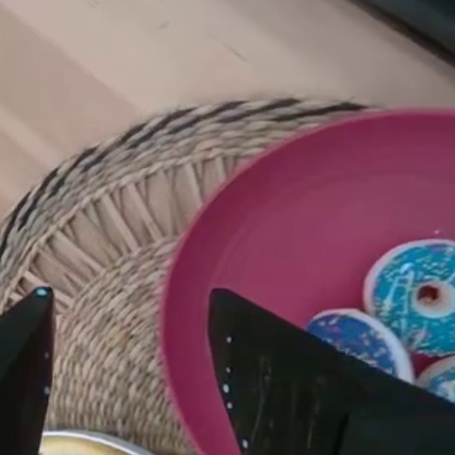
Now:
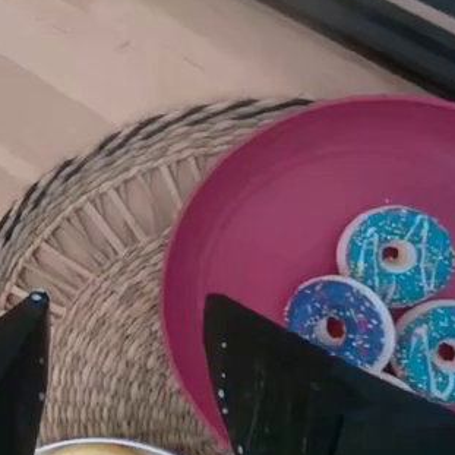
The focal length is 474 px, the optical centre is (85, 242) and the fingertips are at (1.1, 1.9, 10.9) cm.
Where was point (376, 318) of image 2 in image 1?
[391, 367]
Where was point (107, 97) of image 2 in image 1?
[138, 83]
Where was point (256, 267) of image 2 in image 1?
[272, 287]
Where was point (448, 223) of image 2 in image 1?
out of view
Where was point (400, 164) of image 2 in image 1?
[453, 192]
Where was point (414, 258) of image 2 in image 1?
out of view
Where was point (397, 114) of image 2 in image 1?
[453, 134]
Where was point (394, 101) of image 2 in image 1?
[452, 118]
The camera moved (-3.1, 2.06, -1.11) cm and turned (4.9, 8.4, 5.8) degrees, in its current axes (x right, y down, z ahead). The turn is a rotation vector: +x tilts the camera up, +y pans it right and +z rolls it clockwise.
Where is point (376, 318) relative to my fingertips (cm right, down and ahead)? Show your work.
Same point in image 1: (391, 367)
Lens distortion: small
Corrected for the turn = (391, 367) rotated by (-4.9, -8.4, -5.8) degrees = (318, 373)
Disparity in x = 318 - 376 = -58 px
Pixels from centre = 318 - 85 = 233 px
Depth = (focal length * move right - pixels from centre * move ahead) / disparity = (474 * (-3.1) - 233 * (-1.11)) / (-58) = (-1469.4 - (-258.63)) / (-58) = -1210.77 / (-58) = 20.9 cm
Right of the camera ~ 13.0 cm
Down from the camera ~ 3.4 cm
From the fingertips = (right, down, depth) - fingertips = (13.0, 3.4, 20.9) - (1.1, 1.9, 10.9) = (11.9, 1.5, 10.0) cm
Between the fingers? no
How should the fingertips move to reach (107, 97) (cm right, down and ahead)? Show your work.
Same point in image 1: (138, 83)
Lens distortion: small
Corrected for the turn = (138, 83) rotated by (-4.9, -8.4, -5.8) degrees = (54, 126)
Disparity in x = 54 - 107 = -53 px
Pixels from centre = 54 - 85 = -31 px
Depth = (focal length * move right - pixels from centre * move ahead) / disparity = (474 * (-3.1) - (-31) * (-1.11)) / (-53) = (-1469.4 - 34.41) / (-53) = -1503.81 / (-53) = 28.4 cm
Right of the camera = (x - centre x) * depth / focal length = (107 - 85) * 28.4 / 474 = 1.3 cm
Down from the camera = (y - centre y) * depth / focal length = (97 - 242) * 28.4 / 474 = -8.7 cm
From the fingertips = (right, down, depth) - fingertips = (1.3, -8.7, 28.4) - (1.1, 1.9, 10.9) = (0.2, -10.6, 17.5) cm
Between the fingers? no
